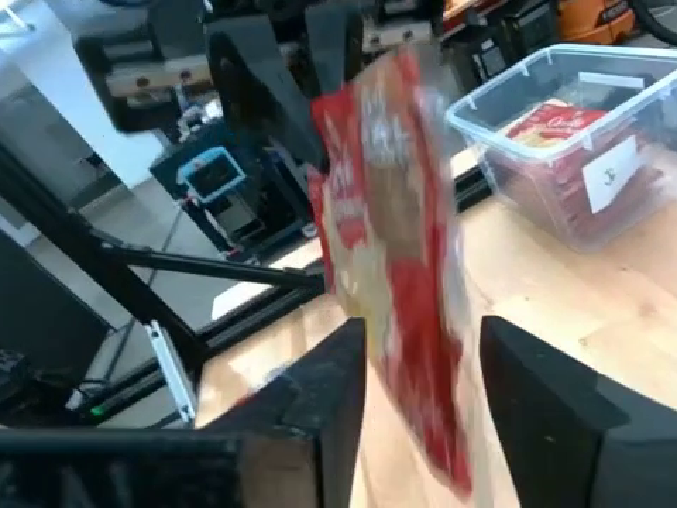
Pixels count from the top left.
Which has more distance from the camera: point 533,37 or point 660,340? Tell me briefly.
=> Point 533,37, it's more distant.
Estimate the camera's range to point 38,371. Round it. Tell me briefly.
=> Roughly 74 centimeters from the viewpoint.
Depth estimate for point 615,289, please. Round it. Tell me briefly.
=> Depth: 43 centimeters.
